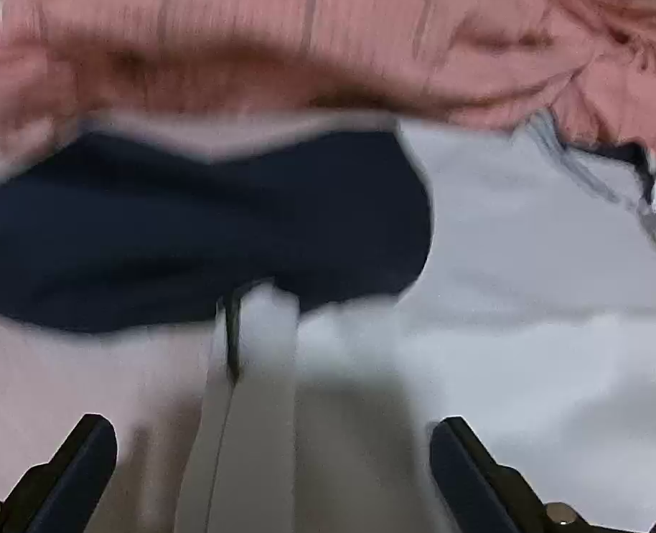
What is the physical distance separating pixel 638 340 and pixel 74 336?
0.281m

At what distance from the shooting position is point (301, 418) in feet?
0.473

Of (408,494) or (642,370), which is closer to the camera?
(408,494)

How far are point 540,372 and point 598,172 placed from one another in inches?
11.43

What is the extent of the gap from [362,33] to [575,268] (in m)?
0.243

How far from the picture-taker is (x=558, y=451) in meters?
0.141

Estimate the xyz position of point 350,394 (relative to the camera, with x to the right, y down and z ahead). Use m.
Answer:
(0.009, 0.046, 0.155)

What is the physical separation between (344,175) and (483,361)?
0.146 meters

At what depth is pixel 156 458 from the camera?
0.128m

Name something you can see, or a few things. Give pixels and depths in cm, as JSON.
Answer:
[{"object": "pink checked quilt", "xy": [273, 15], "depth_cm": 30.4}, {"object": "jacket", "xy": [596, 288], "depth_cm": 22.4}]

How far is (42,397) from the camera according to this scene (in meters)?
0.140

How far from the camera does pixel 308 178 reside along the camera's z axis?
257 millimetres

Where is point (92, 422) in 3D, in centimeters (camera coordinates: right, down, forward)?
(-5.7, 3.8, 9.1)

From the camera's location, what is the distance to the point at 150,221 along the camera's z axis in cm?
18.7

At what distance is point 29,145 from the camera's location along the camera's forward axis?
1.083 feet

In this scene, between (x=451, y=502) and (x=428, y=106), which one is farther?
(x=428, y=106)

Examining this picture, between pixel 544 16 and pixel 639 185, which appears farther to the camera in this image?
pixel 544 16

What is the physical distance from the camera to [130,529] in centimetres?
10.7
